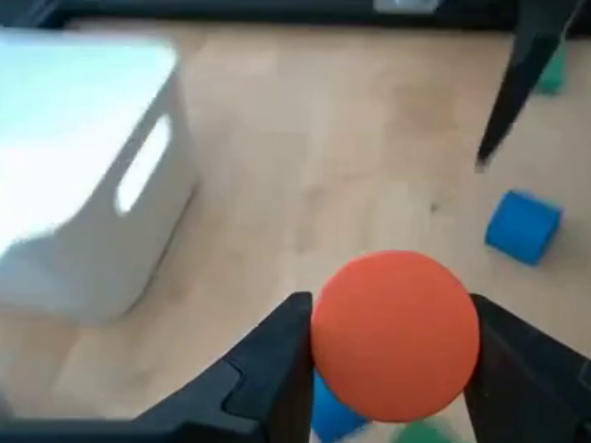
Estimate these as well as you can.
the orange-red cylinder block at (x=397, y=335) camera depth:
9 centimeters
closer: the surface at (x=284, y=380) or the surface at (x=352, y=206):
The surface at (x=284, y=380)
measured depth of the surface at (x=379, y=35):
42 centimeters
